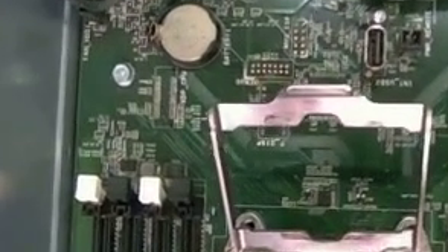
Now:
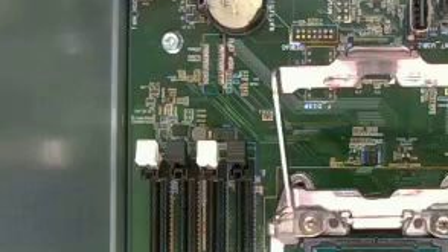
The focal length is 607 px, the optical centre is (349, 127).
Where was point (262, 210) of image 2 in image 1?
[211, 249]
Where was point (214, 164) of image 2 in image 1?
[157, 202]
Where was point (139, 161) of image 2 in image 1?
[80, 196]
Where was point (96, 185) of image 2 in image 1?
[34, 221]
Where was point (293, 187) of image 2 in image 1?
[239, 227]
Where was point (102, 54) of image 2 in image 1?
[48, 85]
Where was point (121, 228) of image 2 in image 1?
out of view
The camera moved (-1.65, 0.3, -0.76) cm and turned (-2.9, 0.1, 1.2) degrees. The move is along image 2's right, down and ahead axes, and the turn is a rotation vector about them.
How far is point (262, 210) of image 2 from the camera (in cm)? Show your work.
In image 1: (211, 249)
Lens distortion: small
Corrected for the turn = (211, 249) rotated by (2.9, -0.1, -1.2) degrees = (213, 220)
Parallax in x = 213 − 262 = -49 px
Pixels from centre = 213 − 349 = -136 px
Depth = (focal length × move right − pixels from centre × move ahead) / parallax = (607 × (-1.65) − (-136) × (-0.76)) / (-49) = (-1001.55 − 103.36) / (-49) = -1104.91 / (-49) = 22.5 cm
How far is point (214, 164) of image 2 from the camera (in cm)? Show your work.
In image 1: (157, 202)
Lens distortion: small
Corrected for the turn = (157, 202) rotated by (2.9, -0.1, -1.2) degrees = (158, 175)
Parallax in x = 158 − 214 = -56 px
Pixels from centre = 158 − 349 = -191 px
Depth = (focal length × move right − pixels from centre × move ahead) / parallax = (607 × (-1.65) − (-191) × (-0.76)) / (-56) = (-1001.55 − 145.16) / (-56) = -1146.71 / (-56) = 20.5 cm
